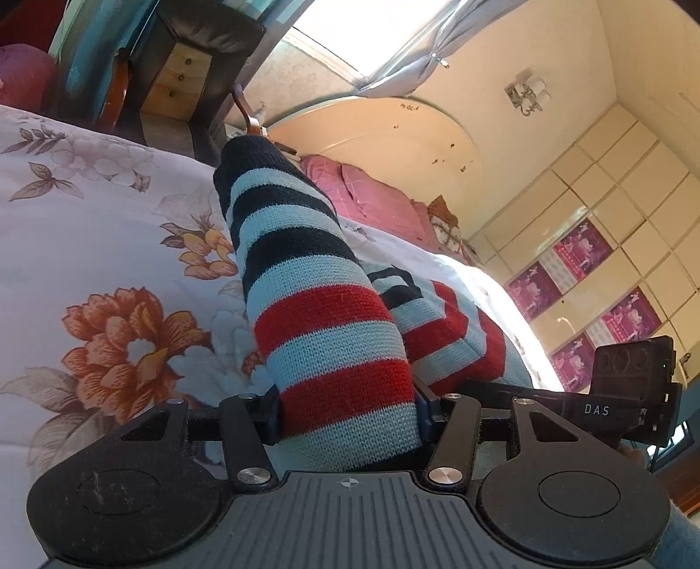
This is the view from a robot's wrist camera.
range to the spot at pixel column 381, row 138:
5.9 ft
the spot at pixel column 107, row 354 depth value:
0.5 ft
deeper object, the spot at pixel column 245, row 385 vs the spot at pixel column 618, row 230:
The spot at pixel column 618, row 230
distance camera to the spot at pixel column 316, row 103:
5.0 ft
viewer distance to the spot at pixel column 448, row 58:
4.6 ft
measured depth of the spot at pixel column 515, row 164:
8.0 ft
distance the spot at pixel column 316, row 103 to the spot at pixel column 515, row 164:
6.2 ft
